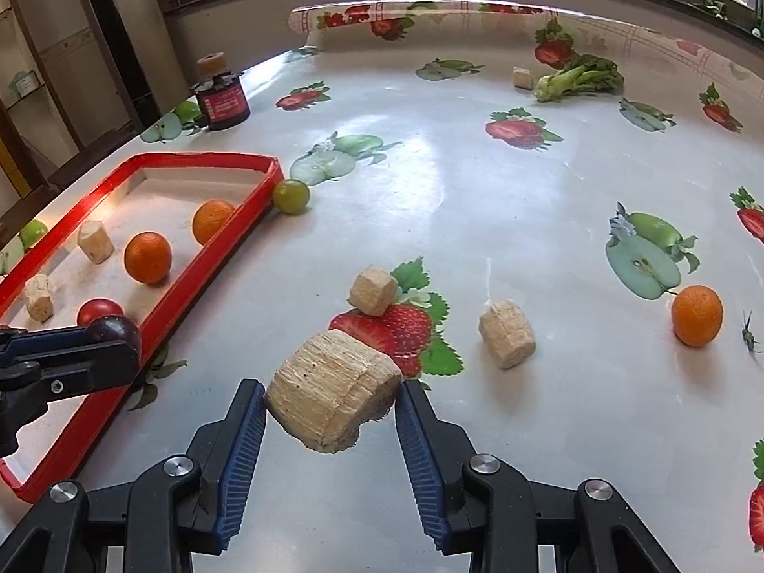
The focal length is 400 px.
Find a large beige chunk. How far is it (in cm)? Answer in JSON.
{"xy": [333, 396], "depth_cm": 10.5}
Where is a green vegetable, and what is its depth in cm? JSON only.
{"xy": [578, 80], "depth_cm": 35.1}
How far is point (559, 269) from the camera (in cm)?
21.3
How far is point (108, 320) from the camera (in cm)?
16.0
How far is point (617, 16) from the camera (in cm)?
72.4
